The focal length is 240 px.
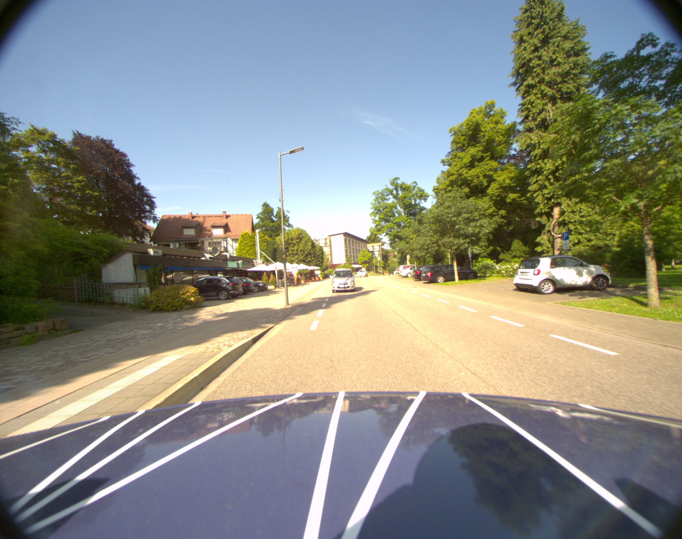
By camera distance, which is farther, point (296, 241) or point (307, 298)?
point (296, 241)

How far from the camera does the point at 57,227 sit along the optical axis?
14.2 m

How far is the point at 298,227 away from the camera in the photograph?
49420 millimetres

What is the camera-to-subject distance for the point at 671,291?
27.0ft

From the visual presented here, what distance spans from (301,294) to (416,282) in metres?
10.9

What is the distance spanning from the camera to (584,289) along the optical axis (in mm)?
9554

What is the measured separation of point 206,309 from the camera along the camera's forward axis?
11669 millimetres

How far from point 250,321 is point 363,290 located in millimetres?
11012

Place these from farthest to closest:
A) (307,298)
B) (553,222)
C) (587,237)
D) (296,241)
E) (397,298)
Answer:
(296,241) > (553,222) > (587,237) > (307,298) > (397,298)

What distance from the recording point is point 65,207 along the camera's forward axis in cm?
3255

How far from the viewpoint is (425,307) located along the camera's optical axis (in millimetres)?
9559

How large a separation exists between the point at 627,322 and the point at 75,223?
1858 inches

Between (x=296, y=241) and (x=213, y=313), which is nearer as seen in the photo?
(x=213, y=313)

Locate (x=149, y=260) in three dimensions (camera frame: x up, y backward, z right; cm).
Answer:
(74, -1476, -1189)

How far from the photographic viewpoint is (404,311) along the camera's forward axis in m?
8.98

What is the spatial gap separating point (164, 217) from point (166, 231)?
5.62 m

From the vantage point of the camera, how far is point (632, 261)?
1157 cm

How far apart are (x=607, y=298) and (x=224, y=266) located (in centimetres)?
2600

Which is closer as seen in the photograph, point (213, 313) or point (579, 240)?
point (213, 313)

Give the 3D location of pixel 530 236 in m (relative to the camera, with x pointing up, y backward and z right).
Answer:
(4.28, -29.20, 22.89)

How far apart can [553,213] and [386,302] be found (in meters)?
23.0

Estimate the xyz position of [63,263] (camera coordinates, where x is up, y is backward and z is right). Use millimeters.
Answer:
(435, -11504, -13397)

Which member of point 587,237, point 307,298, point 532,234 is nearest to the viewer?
point 307,298
